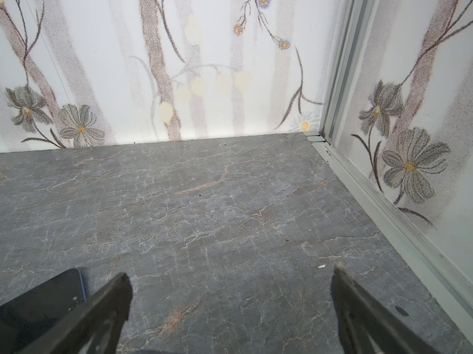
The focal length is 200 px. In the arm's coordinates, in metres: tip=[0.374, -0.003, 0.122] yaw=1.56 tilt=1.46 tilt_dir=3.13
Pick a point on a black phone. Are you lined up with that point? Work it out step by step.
Black phone: pixel (30, 309)
Going straight down, the gripper lands: below the picture
Offset right in the picture ≈ -0.193 m
Offset up in the picture ≈ 0.042 m
Picture right, in the arm's axes = (cos(yaw), sin(yaw)) = (cos(1.56), sin(1.56)) = (0.011, 1.000)
Picture up, in the arm's axes = (-sin(yaw), cos(yaw)) = (-1.000, 0.011)
Move = offset right × picture right + offset up × picture up = -0.193 × (0.011, 1.000) + 0.042 × (-1.000, 0.011) = (-0.044, -0.193) m
Target = tip + move = (0.374, -0.003) + (-0.044, -0.193) = (0.330, -0.196) m
Length of the move = √((-0.044)² + (-0.193)²) = 0.198 m
Lined up (within 0.02 m)? 0.198 ≥ 0.02, so no
